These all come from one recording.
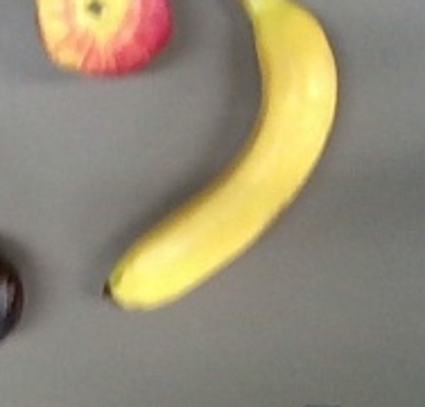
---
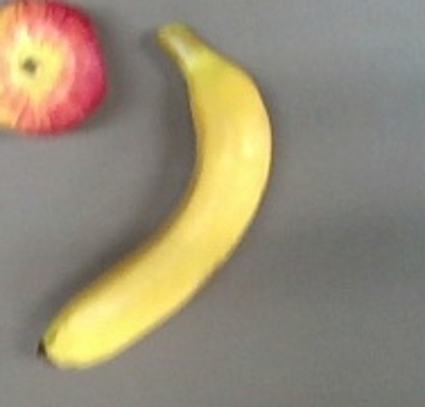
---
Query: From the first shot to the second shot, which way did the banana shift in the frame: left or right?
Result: left
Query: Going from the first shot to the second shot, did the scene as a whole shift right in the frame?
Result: no
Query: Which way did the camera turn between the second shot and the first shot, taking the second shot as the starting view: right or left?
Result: left
